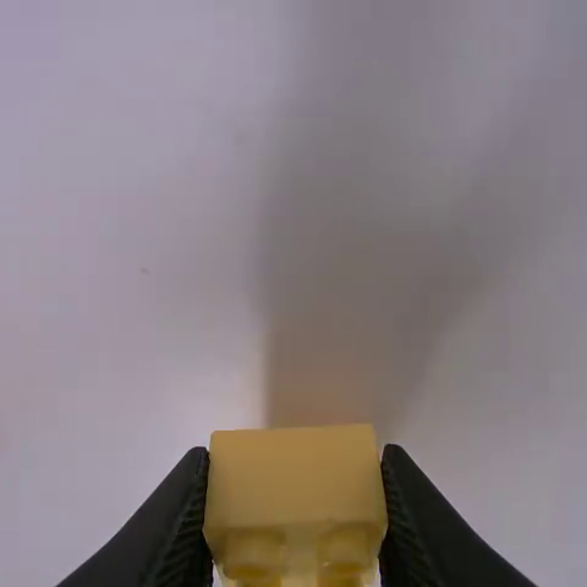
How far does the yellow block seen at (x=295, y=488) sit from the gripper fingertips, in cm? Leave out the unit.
1.0
